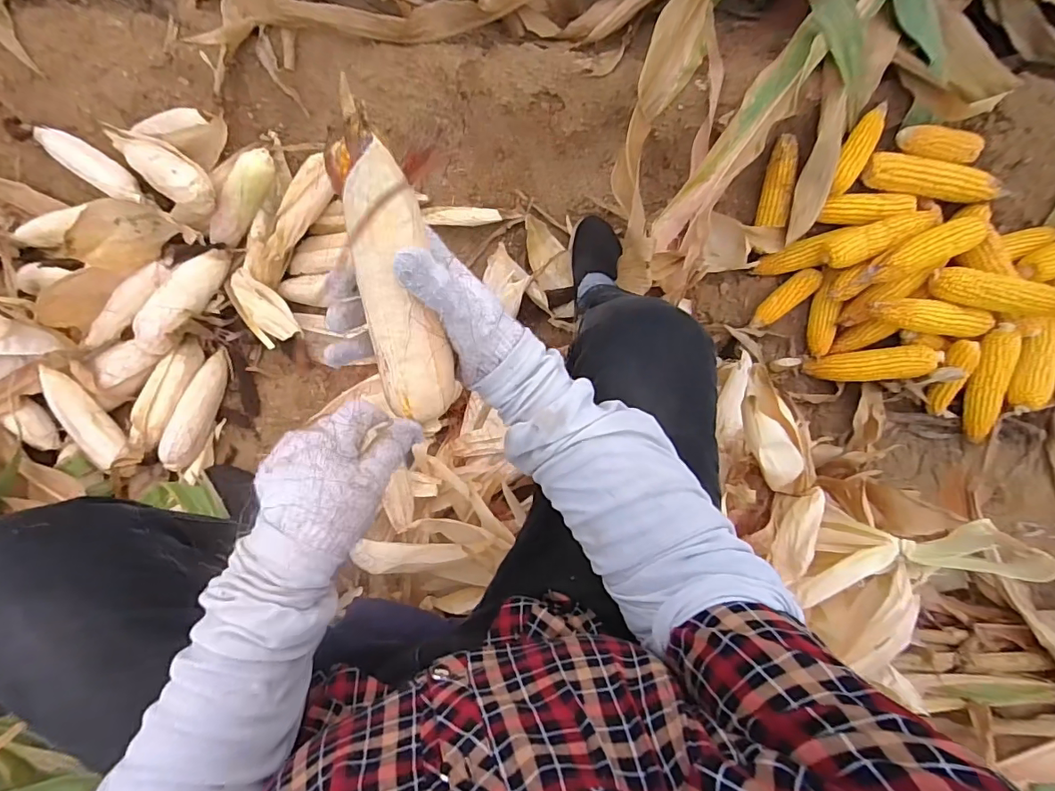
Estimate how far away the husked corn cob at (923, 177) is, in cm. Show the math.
Edge pixels: (864, 168), (1001, 191)
Physical size ≈ 23.2 cm
Size in pixels = sqrt((1001 - 864)^2 + (191 - 168)^2) = 139 px
Focal length ≈ 510 px
Depth = focal length * physical size / size in pixels = 510 * 23.2 / 139 = 85.1 cm
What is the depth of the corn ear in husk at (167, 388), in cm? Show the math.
Edge pixels: (192, 339), (133, 446)
Physical size ≈ 20.4 cm
Size in pixels = sqrt((192 - 133)^2 + (446 - 339)^2) = 122 px
Depth = focal length * physical size / size in pixels = 510 * 20.4 / 122 = 85.3 cm
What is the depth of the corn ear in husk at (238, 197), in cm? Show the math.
Edge pixels: (267, 148), (213, 243)
Physical size ≈ 17.9 cm
Size in pixels = sqrt((267 - 213)^2 + (243 - 148)^2) = 109 px
Depth = focal length * physical size / size in pixels = 510 * 17.9 / 109 = 83.8 cm
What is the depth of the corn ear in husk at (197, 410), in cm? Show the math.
Edge pixels: (225, 350), (165, 468)
Physical size ≈ 22.2 cm
Size in pixels = sqrt((225 - 165)^2 + (468 - 350)^2) = 132 px
Depth = focal length * physical size / size in pixels = 510 * 22.2 / 132 = 85.8 cm
